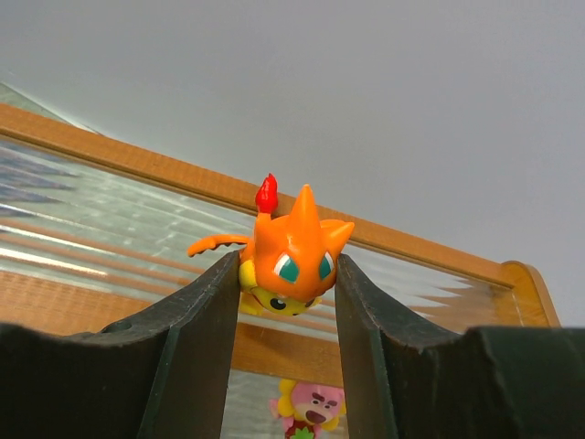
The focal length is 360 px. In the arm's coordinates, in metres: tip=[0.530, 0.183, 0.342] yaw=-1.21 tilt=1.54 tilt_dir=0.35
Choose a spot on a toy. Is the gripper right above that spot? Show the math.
Toy: pixel (309, 409)
Going straight down, the gripper lands at: (286, 262)
Error right in the picture ≈ 0.066 m
Error up in the picture ≈ -0.029 m
Picture right, in the arm's axes = (cos(yaw), sin(yaw)) = (cos(-1.21), sin(-1.21)) = (0.353, -0.936)
Picture up, in the arm's axes = (-sin(yaw), cos(yaw)) = (0.936, 0.353)
Move = error right × picture right + error up × picture up = 0.066 × (0.353, -0.936) + (-0.029) × (0.936, 0.353) = (-0.004, -0.072) m
New position = tip + move = (0.530, 0.183) + (-0.004, -0.072) = (0.526, 0.111) m
Distance to move = √((-0.004)² + (-0.072)²) = 0.072 m
Lined up (within 0.02 m)? 0.072 ≥ 0.02, so no
